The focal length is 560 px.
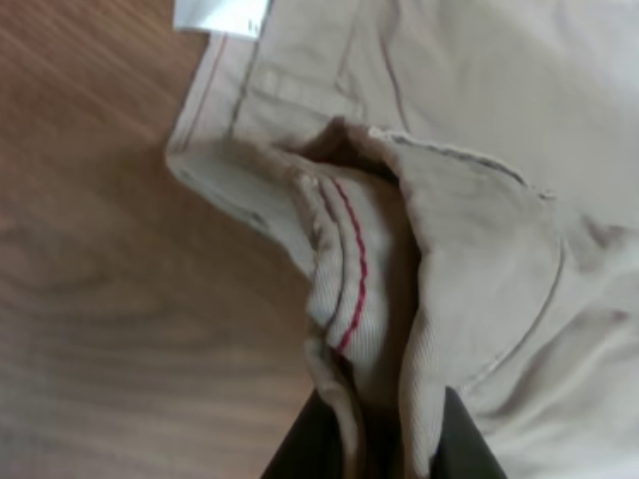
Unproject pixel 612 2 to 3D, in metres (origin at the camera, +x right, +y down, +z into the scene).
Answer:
(0.176, -0.143, 0.309)

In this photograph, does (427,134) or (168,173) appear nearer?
(168,173)

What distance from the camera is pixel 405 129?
0.290 meters

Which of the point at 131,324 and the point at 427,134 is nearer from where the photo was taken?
the point at 131,324

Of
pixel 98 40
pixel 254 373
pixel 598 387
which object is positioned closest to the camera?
pixel 98 40

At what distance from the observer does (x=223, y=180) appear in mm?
270

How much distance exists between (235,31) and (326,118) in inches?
2.32

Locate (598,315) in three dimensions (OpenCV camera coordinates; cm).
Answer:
(16.9, 4.6, 32.0)

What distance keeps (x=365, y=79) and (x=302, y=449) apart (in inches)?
9.45

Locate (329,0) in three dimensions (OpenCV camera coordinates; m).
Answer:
(0.005, -0.120, 0.275)

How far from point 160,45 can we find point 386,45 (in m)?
0.110

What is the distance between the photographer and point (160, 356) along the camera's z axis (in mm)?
274

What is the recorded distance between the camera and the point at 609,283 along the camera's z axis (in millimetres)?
318

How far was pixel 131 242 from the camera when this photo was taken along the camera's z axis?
266 mm

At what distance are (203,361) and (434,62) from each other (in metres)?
0.194

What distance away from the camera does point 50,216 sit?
257 mm

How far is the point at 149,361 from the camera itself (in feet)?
0.897

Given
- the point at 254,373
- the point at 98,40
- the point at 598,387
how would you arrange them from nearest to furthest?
the point at 98,40 → the point at 254,373 → the point at 598,387

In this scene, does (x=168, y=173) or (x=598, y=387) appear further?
(x=598, y=387)

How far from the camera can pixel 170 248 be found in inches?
10.64

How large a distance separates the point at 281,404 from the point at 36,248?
0.442ft

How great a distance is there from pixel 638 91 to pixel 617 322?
0.144 m

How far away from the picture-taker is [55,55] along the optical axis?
0.823 ft
